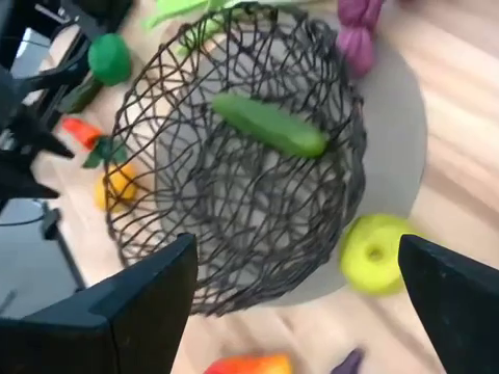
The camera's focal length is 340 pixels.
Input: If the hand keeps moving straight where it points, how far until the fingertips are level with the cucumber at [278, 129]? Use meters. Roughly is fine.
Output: 0.28
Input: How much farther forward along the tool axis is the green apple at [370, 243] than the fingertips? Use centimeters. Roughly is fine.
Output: 16
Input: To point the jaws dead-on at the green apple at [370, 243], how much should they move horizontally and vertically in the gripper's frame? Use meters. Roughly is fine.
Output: 0.07 right; 0.09 down
